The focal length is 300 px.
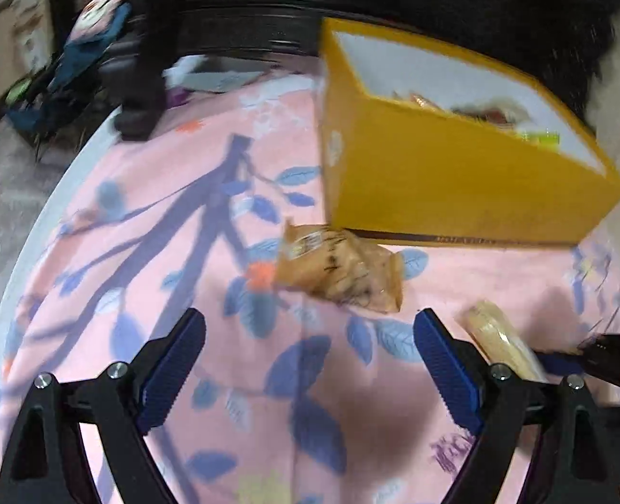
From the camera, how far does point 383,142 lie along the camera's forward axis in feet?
0.482

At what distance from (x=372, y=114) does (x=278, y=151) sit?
0.533ft

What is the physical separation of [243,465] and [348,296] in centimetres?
12.3

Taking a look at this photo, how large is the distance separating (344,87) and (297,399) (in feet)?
0.639

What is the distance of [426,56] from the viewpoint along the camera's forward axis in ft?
0.923

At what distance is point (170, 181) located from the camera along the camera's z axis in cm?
23.3

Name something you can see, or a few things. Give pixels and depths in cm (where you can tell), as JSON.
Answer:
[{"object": "black stand", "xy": [141, 70], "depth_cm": 22.0}, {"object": "blue bag", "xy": [70, 65]}, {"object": "yellow box", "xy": [452, 180], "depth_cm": 16.8}, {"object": "brown snack packet", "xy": [340, 269], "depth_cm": 17.7}]

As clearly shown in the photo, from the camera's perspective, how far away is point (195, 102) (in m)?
0.321

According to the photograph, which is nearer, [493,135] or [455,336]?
[493,135]

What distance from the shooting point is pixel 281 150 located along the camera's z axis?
28.0cm

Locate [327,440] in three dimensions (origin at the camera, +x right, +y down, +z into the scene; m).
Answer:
(0.010, 0.109, 0.145)

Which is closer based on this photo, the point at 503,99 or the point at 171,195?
the point at 171,195

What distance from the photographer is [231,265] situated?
204 mm

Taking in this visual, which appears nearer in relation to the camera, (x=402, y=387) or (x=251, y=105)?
(x=402, y=387)

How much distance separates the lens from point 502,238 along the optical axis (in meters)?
0.224

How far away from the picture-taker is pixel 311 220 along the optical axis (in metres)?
0.236

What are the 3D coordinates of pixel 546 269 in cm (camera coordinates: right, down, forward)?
(24.8, 2.4, 23.5)

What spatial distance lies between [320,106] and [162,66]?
20.0 cm
